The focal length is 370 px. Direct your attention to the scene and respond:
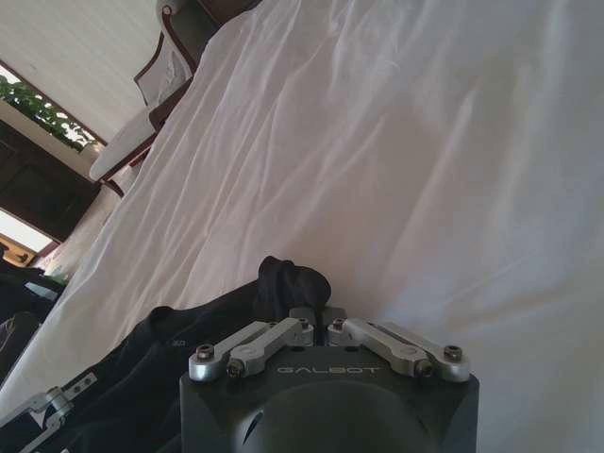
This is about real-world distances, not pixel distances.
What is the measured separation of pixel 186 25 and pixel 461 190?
2934 mm

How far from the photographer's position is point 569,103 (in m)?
0.23

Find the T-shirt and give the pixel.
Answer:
(288, 281)

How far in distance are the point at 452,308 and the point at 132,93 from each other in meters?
4.07

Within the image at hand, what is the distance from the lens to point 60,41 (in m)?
3.30

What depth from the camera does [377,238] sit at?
0.859 feet

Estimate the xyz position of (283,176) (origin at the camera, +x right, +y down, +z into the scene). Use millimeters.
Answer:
(-15, -58, 400)

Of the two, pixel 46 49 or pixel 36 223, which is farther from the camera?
pixel 36 223

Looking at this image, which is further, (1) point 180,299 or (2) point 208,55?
(2) point 208,55

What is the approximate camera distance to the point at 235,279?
33.6 centimetres

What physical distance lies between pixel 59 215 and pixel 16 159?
0.74 m

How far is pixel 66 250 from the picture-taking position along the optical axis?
12.437 ft

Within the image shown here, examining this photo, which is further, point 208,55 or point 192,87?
point 208,55

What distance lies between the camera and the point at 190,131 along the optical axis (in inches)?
30.66

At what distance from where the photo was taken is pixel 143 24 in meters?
3.16

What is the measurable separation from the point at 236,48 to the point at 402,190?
0.93m

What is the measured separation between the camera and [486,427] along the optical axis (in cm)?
15.9

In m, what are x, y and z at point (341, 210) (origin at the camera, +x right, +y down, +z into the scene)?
(0.035, -0.015, 0.301)
